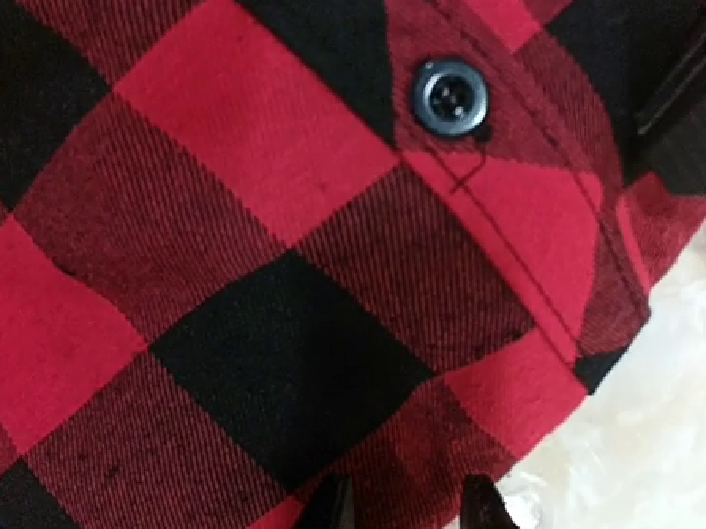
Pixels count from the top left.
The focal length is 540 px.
> Estimate how far the spot at pixel (319, 495) lies from the spot at pixel (95, 46) in the physical scene. (in m) Digits only.
0.080
> From the camera's point of view, is the spot at pixel (43, 286) more than 0.044 m away?
yes
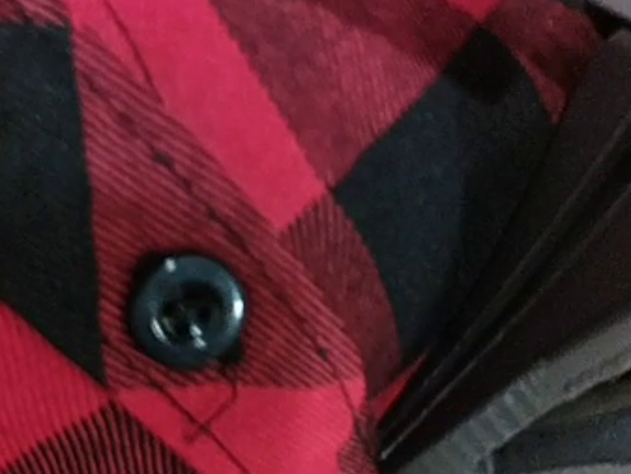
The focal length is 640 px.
> Estimate how far the spot at pixel (117, 456) lies from the spot at pixel (558, 105) in the physical scene. (in m) Digits only.
0.084
> From the camera's point of view, is the spot at pixel (117, 456) more than 0.15 m away?
no
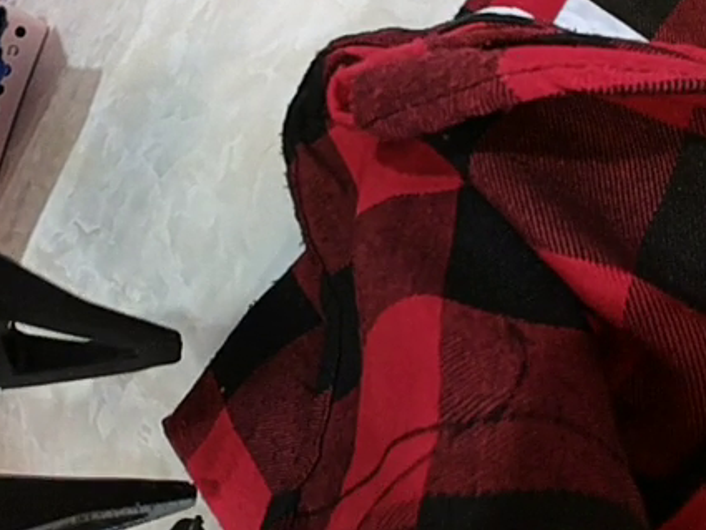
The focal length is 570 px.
> Estimate how far the spot at pixel (52, 230) lies from the spot at pixel (595, 246) in the physical scene. (in m) Digits only.
0.298
> From the camera's point of view, is the spot at pixel (243, 446) more than 0.3 m away?
no
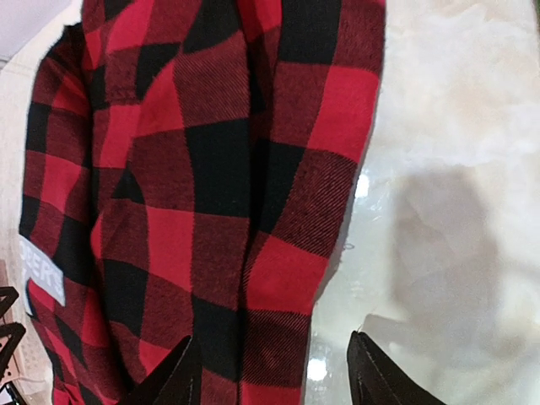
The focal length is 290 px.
> Estimate how far the spot at pixel (105, 386) lies from the spot at pixel (209, 26) in the physical scene. (in m) Digits only.
0.216
> From the camera's point of view, is the spot at pixel (326, 305) more than 0.05 m away?
yes
